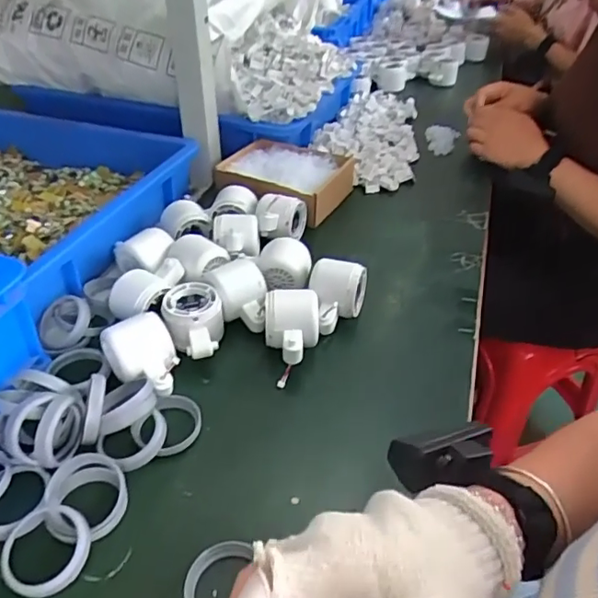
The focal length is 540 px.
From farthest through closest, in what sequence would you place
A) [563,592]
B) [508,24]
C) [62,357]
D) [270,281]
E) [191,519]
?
[508,24], [270,281], [62,357], [191,519], [563,592]

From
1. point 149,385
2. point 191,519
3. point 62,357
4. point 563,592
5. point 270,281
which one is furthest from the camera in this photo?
point 270,281

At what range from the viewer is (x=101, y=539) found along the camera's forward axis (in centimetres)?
40.0

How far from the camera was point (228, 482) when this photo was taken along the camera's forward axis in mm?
444

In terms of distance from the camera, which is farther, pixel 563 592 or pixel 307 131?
pixel 307 131

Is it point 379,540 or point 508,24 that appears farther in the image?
point 508,24

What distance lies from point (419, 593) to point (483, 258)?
526 millimetres

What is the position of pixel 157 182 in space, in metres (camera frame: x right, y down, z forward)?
(-0.188, -0.155, 0.720)

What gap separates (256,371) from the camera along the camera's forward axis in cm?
53.1

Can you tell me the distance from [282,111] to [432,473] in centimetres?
69.9

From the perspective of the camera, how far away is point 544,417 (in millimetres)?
1644

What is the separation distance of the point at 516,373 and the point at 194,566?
2.968 ft

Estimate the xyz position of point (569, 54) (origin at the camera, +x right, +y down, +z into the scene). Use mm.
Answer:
(857, -775, 1718)

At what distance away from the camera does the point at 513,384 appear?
1.123m

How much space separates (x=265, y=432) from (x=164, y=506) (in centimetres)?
10.5

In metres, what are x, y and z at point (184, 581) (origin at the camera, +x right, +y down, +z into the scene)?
(-0.079, 0.195, 0.373)

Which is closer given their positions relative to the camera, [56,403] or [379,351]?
[56,403]

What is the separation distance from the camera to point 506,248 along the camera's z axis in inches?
34.80

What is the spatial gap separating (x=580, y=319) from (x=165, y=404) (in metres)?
0.732

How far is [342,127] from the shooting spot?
1080 mm

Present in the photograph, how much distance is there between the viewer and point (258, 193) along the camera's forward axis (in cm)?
74.0

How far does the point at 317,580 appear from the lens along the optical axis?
24.8cm

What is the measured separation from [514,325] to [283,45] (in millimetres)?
666
